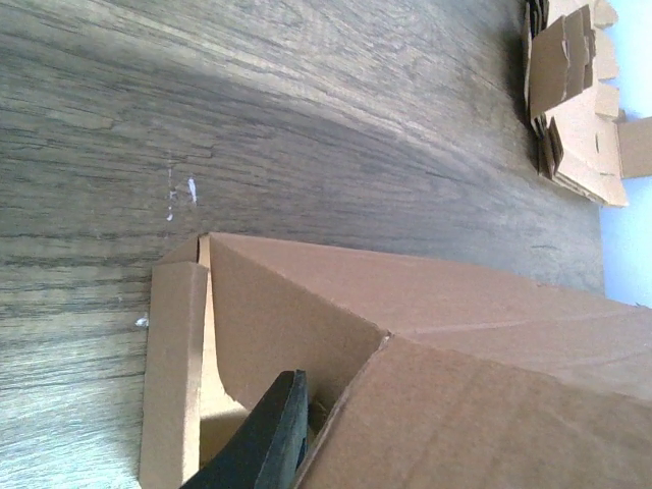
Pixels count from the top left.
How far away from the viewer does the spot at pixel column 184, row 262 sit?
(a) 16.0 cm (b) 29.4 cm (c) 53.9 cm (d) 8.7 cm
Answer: a
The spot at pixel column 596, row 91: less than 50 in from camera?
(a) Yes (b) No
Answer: a
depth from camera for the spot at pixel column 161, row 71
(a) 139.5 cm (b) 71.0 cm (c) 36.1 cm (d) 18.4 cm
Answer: d
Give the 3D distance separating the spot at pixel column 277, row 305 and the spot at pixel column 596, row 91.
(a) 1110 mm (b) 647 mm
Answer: b
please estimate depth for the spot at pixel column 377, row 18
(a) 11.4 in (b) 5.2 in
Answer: a
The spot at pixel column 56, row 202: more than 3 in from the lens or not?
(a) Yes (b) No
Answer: a
